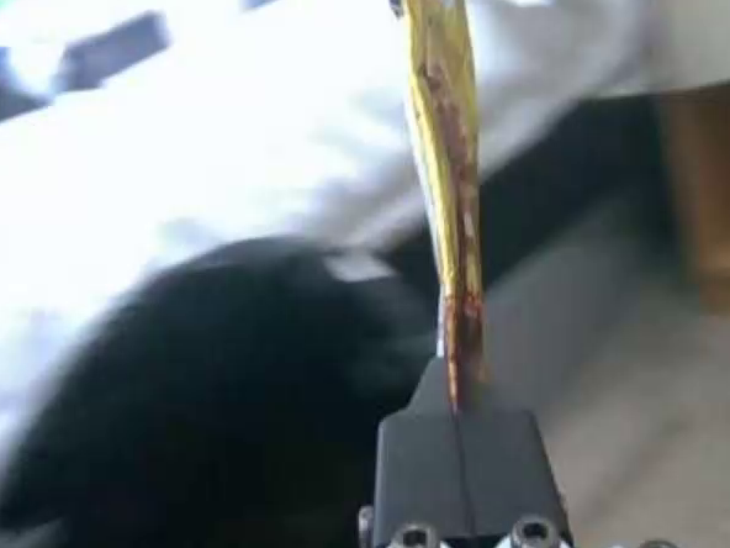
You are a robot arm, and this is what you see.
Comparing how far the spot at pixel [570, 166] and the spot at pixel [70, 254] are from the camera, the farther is the spot at pixel [570, 166].
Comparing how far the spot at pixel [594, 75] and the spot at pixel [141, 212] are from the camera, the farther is the spot at pixel [594, 75].
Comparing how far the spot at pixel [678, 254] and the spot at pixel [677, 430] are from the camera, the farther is the spot at pixel [678, 254].
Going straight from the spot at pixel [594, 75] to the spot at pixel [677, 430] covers 14.2 in.
